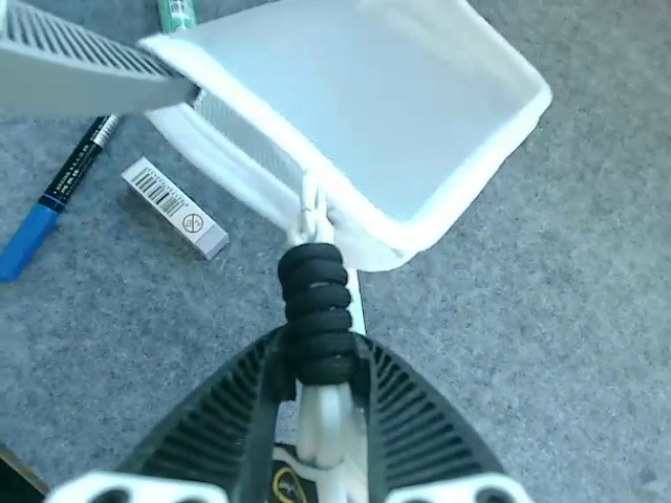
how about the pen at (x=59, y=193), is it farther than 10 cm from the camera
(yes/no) Yes.
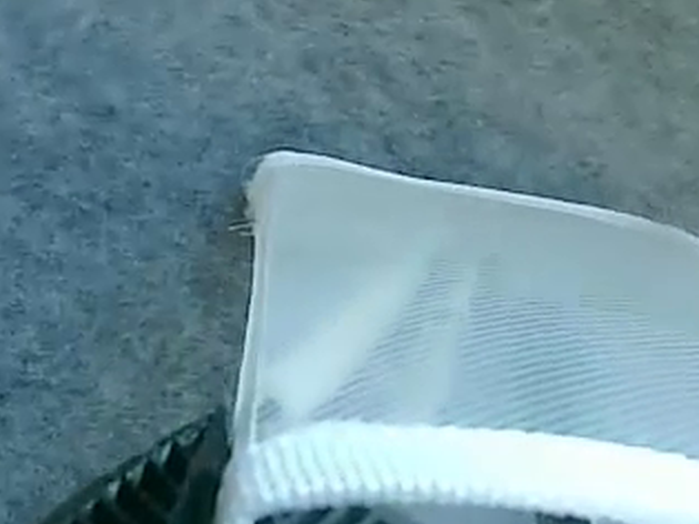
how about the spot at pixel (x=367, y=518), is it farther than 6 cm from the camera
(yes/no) Yes.
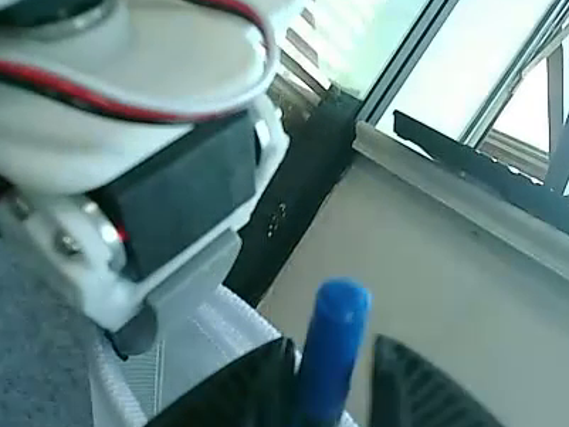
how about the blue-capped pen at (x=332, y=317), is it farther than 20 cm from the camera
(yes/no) No.
